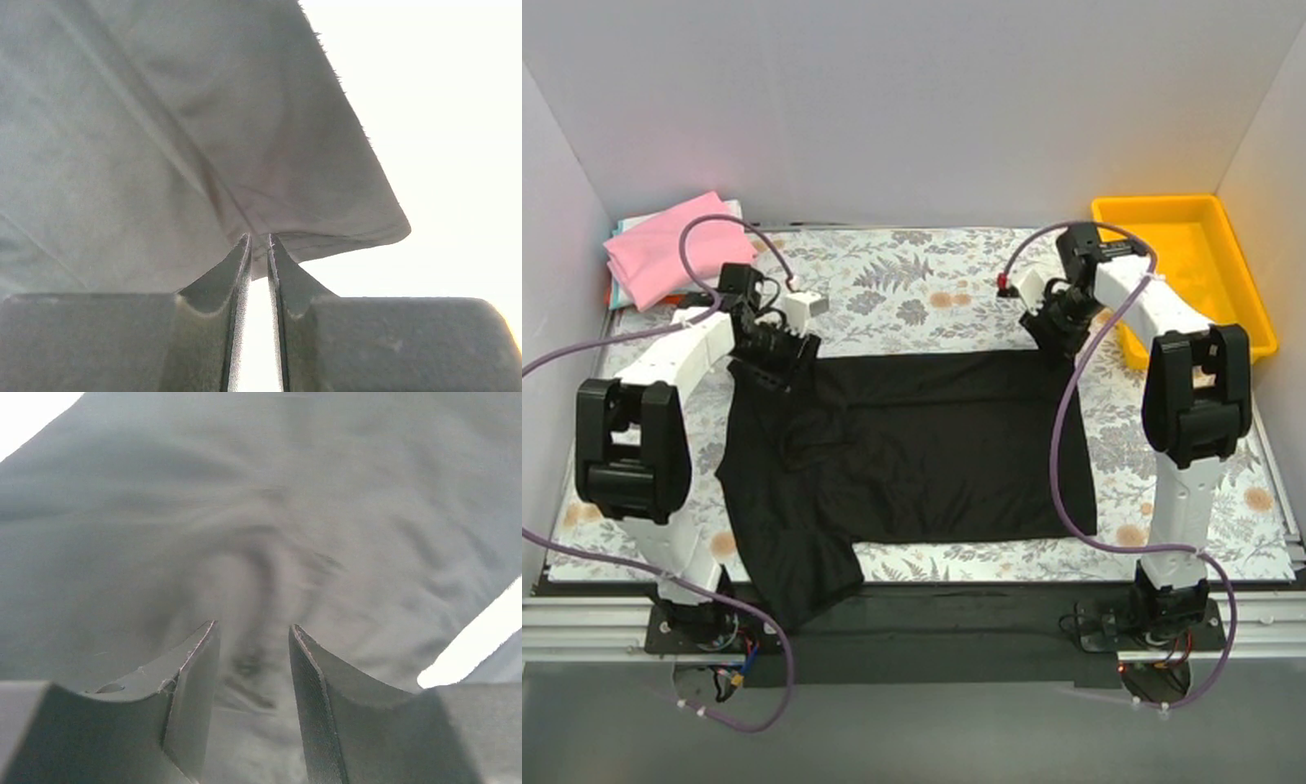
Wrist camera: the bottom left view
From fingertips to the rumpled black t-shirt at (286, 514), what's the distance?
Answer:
89 millimetres
